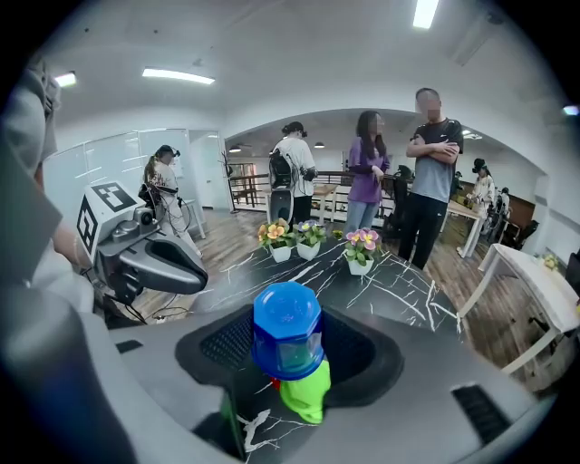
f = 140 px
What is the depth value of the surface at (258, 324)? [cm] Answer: 9.1 centimeters
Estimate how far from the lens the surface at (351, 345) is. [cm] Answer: 6.7 centimeters
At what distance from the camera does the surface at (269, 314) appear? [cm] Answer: 9.5 centimeters
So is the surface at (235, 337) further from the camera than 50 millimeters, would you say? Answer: Yes
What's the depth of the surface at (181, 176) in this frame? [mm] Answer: 2532 millimeters
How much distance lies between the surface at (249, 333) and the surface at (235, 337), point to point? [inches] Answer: 0.8 inches
